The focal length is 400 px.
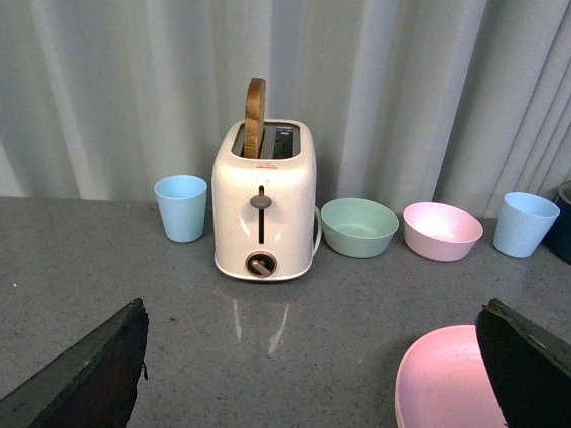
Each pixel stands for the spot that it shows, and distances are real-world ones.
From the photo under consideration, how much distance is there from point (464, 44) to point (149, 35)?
44.4 centimetres

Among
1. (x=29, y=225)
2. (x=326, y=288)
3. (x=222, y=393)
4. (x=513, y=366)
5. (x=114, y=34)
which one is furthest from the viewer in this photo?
(x=29, y=225)

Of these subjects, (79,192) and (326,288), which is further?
(79,192)

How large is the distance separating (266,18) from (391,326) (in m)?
0.454

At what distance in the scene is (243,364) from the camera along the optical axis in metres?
0.427

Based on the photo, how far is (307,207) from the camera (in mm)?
499

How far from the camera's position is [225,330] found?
46.8 cm

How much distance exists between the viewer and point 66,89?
1.980 ft

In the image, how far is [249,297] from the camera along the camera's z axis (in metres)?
0.523

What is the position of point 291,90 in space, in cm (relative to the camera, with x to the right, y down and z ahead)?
(1.0, -20.0, 65.9)

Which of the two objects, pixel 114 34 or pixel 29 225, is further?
pixel 29 225

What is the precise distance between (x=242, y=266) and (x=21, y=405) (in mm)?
463

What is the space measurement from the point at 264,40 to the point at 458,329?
0.467 metres

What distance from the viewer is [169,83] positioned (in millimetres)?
607

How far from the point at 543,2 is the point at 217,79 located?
0.467 meters

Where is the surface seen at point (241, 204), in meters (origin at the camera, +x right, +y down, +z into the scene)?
(-0.053, -0.011, 0.477)

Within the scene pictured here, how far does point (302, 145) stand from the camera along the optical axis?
553 millimetres

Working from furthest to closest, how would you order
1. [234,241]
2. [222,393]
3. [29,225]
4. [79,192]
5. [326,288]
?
[79,192], [29,225], [326,288], [234,241], [222,393]

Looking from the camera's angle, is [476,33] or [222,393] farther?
[476,33]

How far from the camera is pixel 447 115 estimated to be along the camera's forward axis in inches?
24.81

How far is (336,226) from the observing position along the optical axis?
27.04 inches

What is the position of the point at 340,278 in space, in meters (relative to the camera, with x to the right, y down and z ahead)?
(0.078, 0.092, 0.570)

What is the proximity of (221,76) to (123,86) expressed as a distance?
157mm
